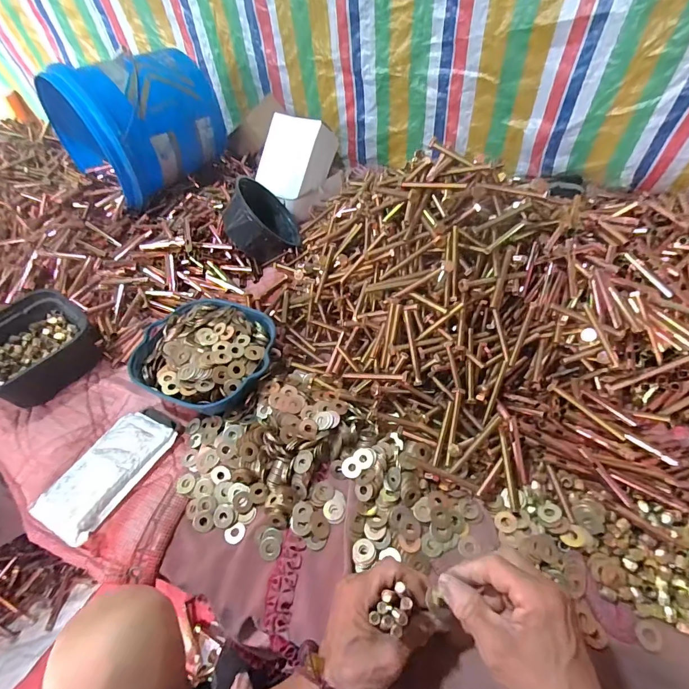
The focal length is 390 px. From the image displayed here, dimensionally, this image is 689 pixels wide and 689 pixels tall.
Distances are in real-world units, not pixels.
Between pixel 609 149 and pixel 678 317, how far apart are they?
45.7 cm

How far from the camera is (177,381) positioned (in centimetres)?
52.9

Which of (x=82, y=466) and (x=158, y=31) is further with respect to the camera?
(x=158, y=31)

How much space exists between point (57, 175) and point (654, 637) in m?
1.320

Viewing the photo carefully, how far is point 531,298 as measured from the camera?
57.1cm

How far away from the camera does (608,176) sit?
0.854 metres

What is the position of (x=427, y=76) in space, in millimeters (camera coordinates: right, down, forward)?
(183, -593, 863)

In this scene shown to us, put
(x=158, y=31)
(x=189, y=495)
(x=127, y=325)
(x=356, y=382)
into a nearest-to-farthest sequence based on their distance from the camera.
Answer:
(x=189, y=495), (x=356, y=382), (x=127, y=325), (x=158, y=31)

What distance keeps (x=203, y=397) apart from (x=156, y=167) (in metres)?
0.563

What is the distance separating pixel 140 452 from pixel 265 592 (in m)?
0.239

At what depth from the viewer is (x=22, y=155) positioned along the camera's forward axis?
3.179 ft

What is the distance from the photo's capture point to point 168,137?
2.617 ft

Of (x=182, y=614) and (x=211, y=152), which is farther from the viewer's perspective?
(x=211, y=152)

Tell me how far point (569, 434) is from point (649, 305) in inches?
8.43

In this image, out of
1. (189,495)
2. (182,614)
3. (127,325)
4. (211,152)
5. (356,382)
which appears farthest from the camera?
(211,152)

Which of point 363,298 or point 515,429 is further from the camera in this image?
point 363,298

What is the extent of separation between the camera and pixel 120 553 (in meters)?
0.446

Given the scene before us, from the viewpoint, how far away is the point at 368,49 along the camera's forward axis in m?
0.856

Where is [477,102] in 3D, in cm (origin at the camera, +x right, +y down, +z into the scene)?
(29.4, -53.5, 86.1)

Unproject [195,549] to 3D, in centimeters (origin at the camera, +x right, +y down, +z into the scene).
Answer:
(-17.6, 24.2, 45.9)

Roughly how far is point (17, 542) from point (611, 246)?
1.222m

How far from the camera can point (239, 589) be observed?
43.0 centimetres

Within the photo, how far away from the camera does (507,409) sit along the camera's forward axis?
0.523 meters
